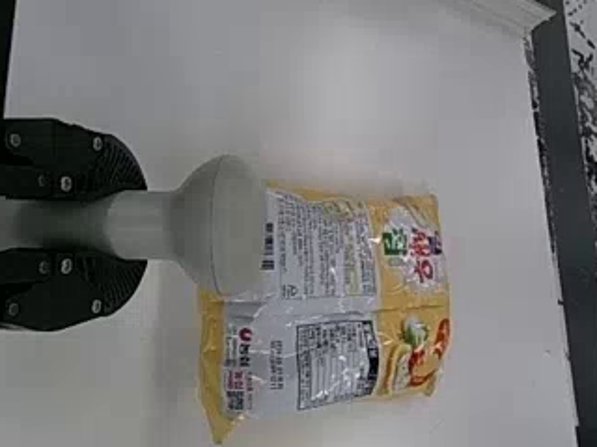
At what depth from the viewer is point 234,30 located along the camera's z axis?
0.353 m

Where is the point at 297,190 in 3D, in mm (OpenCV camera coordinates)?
(-1, -25, 307)

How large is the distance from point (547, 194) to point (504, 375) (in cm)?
174.5

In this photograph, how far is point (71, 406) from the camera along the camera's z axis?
9.79 inches

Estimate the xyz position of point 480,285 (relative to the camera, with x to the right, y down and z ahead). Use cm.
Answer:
(20.0, 6.9, 45.9)

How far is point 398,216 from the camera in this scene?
13.08 inches

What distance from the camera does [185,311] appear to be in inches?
11.60

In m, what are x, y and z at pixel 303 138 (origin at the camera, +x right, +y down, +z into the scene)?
(0.004, -0.078, 0.373)

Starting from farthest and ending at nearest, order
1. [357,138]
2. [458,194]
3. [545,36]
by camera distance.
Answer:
[545,36] → [458,194] → [357,138]

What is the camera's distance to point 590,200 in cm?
209.4

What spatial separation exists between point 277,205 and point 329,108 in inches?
6.21

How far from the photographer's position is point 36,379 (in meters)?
0.241

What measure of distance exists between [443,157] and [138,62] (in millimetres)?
329

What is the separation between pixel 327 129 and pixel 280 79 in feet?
0.209

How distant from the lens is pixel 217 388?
25.9 centimetres

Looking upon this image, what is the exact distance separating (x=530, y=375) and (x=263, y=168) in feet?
1.281

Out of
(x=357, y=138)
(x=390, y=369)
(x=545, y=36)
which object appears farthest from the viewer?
(x=545, y=36)

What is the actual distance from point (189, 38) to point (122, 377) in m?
0.269

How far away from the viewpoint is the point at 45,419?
0.789 ft

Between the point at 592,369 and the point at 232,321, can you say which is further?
the point at 592,369

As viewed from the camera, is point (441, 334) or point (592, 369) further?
point (592, 369)

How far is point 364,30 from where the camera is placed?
1.413 feet

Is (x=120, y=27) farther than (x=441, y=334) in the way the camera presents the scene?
No
